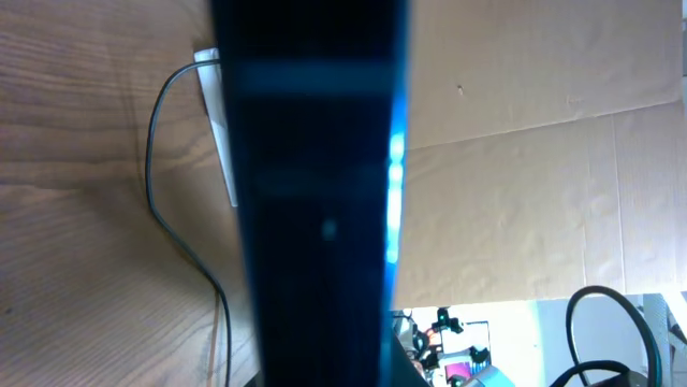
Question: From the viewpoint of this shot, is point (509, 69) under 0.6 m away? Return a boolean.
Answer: false

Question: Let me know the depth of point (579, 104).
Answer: 0.744 m

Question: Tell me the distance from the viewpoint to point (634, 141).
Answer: 0.733 m

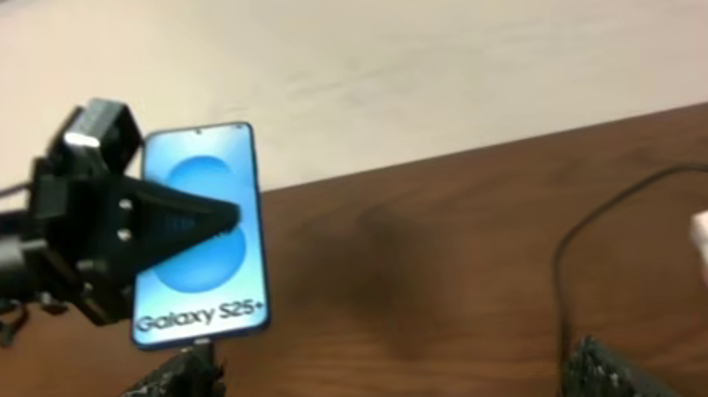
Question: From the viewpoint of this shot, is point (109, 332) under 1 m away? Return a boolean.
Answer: true

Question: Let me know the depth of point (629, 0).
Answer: 0.550 m

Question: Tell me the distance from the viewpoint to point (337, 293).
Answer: 0.599 m

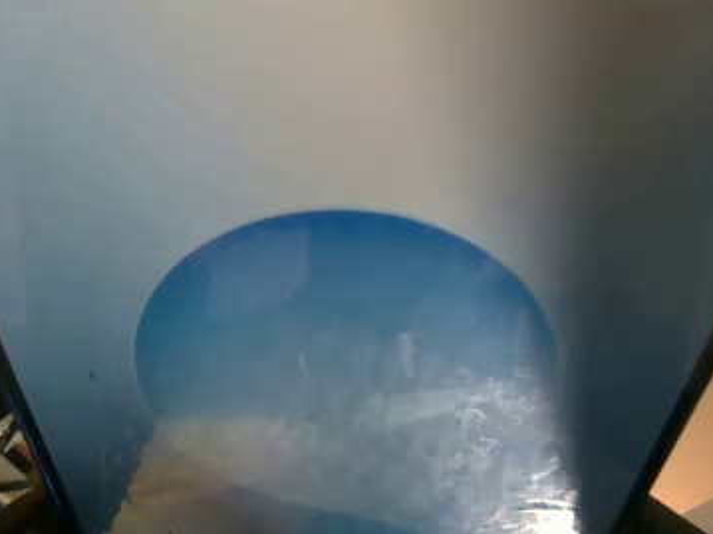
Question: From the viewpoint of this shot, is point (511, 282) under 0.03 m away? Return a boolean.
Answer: false

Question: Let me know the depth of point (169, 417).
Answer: 0.071 m

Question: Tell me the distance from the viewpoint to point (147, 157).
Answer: 0.056 m

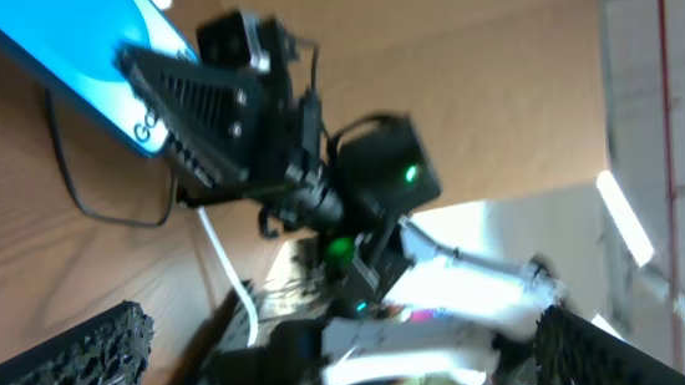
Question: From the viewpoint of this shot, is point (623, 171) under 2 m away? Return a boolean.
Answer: false

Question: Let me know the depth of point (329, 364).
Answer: 0.446 m

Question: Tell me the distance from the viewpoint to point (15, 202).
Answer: 0.315 m

